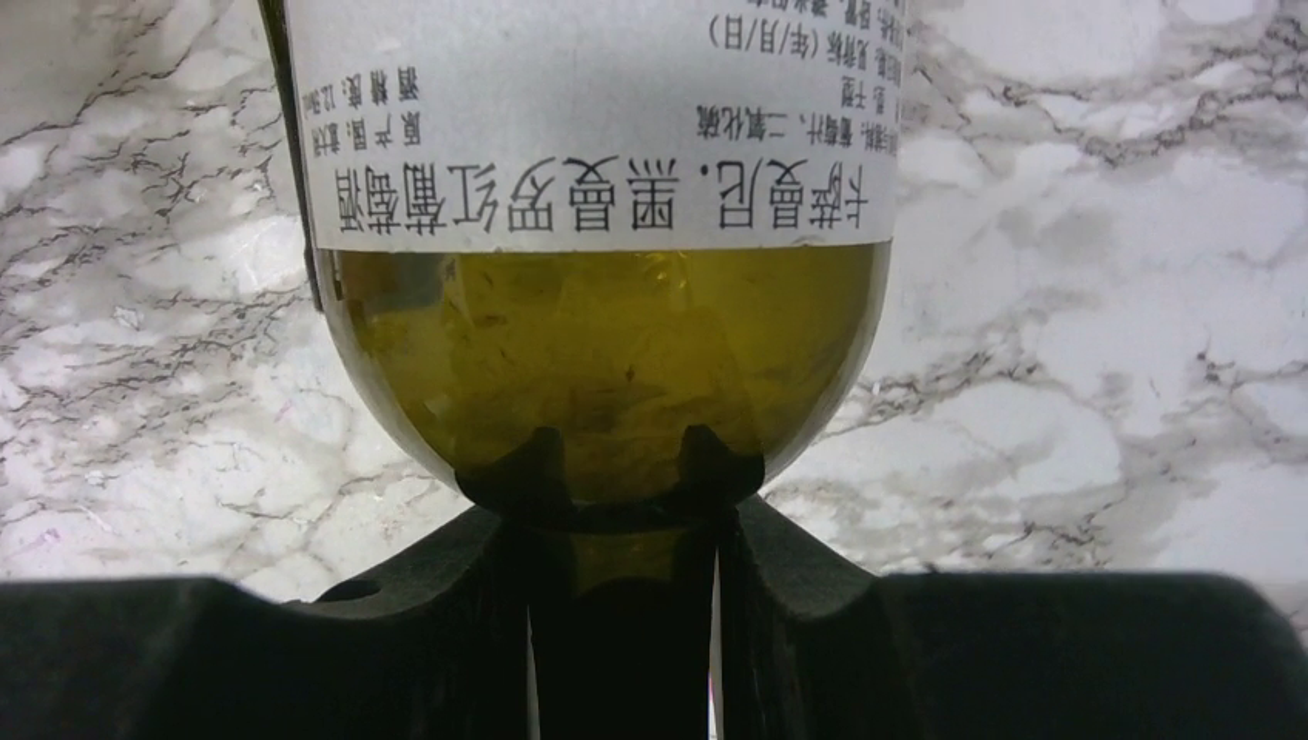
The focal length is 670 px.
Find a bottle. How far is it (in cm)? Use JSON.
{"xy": [597, 168], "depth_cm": 7.2}
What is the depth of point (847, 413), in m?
0.259
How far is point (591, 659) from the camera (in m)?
0.108
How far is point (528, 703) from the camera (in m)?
0.107
